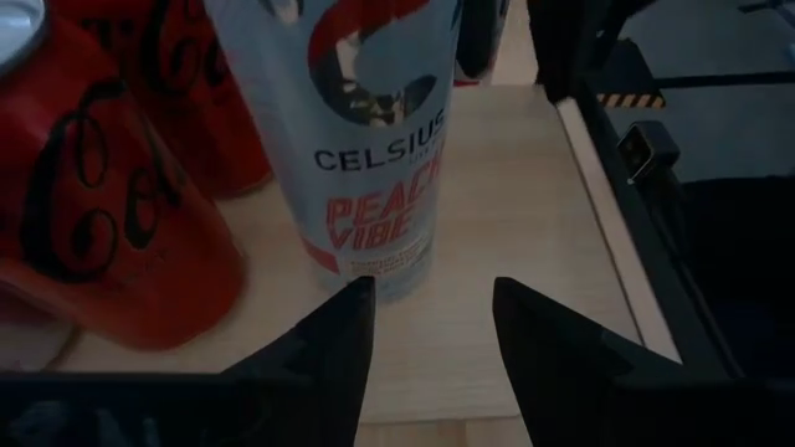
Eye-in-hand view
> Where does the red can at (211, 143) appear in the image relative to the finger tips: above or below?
above
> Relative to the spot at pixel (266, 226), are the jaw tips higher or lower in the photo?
lower
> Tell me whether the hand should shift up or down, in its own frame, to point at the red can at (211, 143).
up
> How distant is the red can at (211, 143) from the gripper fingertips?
13.7 centimetres
